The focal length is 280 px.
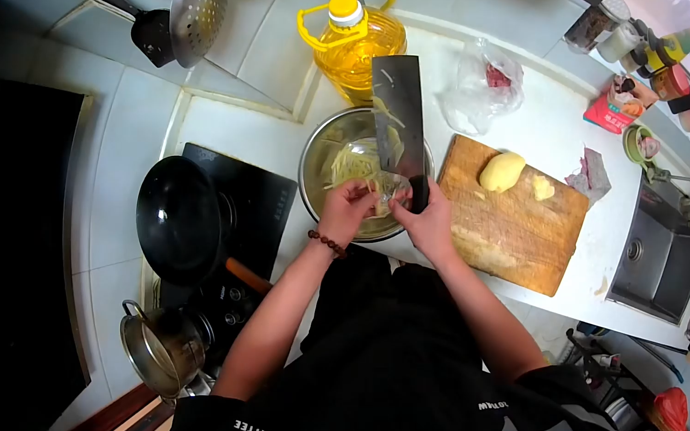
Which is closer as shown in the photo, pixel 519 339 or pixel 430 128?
pixel 519 339

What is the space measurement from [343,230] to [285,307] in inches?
5.44

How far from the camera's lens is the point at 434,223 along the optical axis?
41.0 cm

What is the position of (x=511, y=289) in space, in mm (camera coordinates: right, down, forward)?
(400, 178, 582)

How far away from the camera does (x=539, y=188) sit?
540 millimetres

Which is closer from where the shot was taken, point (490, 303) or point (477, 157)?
point (490, 303)

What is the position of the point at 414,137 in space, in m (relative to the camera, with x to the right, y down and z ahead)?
(0.098, -0.113, 0.388)

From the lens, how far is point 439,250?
41.2cm

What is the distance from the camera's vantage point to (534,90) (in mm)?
540

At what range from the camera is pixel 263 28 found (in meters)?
0.407

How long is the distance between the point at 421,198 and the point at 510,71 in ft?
1.121

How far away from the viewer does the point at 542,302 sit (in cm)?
54.8

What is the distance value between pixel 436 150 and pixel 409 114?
279 millimetres

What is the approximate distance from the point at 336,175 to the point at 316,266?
0.320m

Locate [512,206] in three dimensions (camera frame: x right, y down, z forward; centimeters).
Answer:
(38.2, -2.2, 56.7)

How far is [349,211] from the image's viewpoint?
0.432 meters

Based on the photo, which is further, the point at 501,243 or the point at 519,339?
the point at 501,243

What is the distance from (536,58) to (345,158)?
556 millimetres

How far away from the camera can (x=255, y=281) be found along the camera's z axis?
54.7 cm

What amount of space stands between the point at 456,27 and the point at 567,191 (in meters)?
0.492

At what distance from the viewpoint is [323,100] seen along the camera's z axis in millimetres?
692
